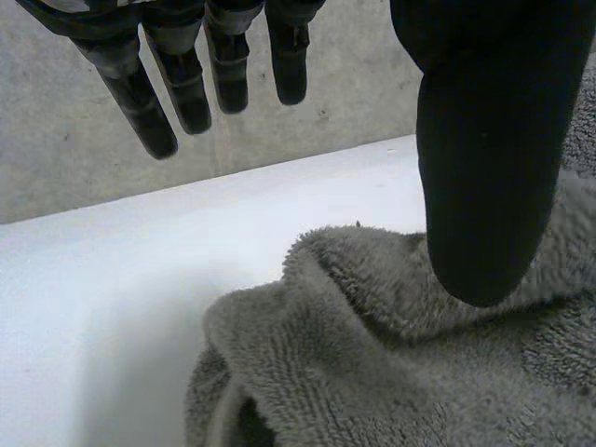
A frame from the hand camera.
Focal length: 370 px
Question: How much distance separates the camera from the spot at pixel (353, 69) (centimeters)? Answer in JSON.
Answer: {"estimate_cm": 69.3}

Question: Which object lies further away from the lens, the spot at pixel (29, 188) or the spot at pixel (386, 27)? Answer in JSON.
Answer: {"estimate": "spot at pixel (386, 27)"}

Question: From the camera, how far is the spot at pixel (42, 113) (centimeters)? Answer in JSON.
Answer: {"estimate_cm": 48.4}

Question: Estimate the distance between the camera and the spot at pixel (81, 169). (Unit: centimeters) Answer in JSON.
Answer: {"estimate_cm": 52.5}

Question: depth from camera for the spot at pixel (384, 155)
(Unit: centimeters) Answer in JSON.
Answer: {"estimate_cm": 67.3}

